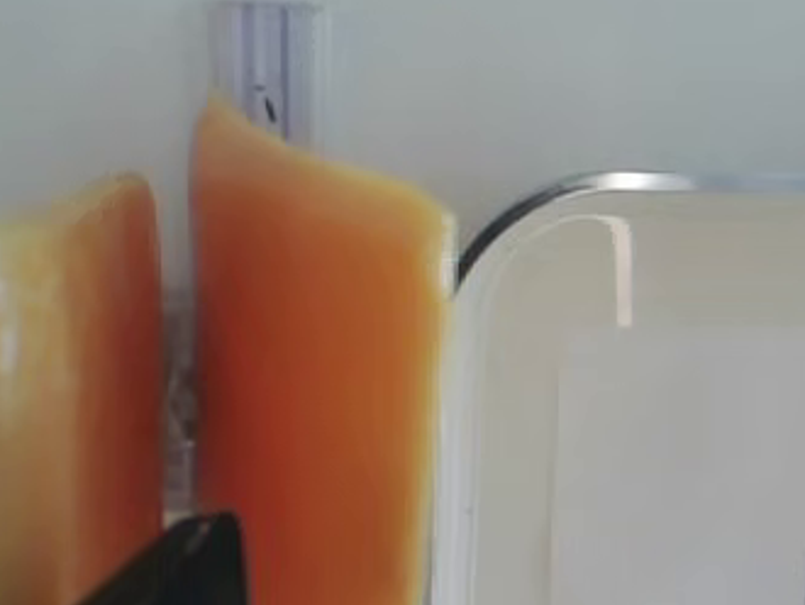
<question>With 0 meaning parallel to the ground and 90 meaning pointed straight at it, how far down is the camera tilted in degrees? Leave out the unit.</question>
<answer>76</answer>
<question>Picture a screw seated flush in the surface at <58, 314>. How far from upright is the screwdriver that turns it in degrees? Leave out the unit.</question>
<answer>85</answer>
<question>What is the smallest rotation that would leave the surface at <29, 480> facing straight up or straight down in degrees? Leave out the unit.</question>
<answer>54</answer>
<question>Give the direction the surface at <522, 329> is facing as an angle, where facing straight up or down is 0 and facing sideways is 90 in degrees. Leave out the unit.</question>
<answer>1</answer>
